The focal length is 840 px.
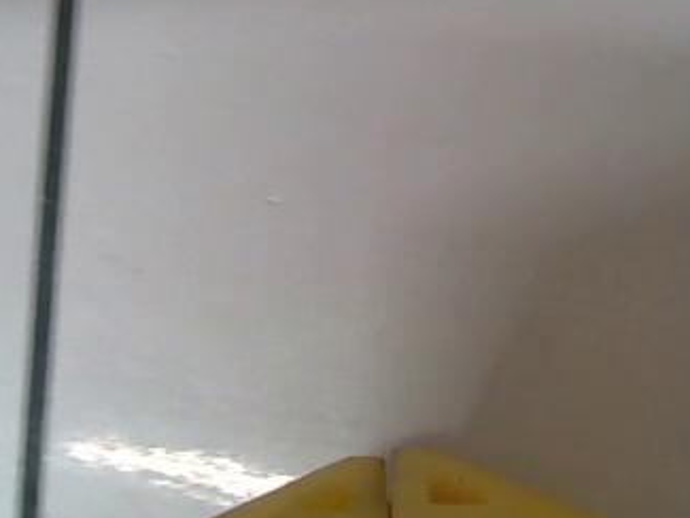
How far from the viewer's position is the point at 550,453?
0.107 metres

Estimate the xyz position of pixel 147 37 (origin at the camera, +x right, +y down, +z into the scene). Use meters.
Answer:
(-0.027, -0.031, 0.115)

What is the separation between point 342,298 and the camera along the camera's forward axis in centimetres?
11.2

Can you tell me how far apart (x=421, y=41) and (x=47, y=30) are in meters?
0.055

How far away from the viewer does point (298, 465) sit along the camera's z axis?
0.383ft

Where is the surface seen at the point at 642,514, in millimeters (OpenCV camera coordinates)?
(37, 31, 104)

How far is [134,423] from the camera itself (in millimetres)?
123

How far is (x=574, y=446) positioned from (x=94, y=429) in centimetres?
6.8

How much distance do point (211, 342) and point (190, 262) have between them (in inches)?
0.45

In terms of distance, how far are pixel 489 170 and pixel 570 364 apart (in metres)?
0.026

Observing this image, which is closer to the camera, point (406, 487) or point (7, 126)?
point (406, 487)

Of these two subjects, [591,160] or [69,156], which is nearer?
[591,160]

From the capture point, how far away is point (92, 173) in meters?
0.120

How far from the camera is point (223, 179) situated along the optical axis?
11.5 cm

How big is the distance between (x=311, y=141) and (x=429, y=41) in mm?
20

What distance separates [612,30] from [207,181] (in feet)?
0.185

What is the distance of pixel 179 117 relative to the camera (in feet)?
0.379

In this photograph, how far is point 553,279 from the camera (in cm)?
10.4

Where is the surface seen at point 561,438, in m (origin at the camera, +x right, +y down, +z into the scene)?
(0.027, 0.022, 0.106)

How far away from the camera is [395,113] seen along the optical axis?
0.107 m

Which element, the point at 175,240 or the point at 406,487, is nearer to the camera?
the point at 406,487
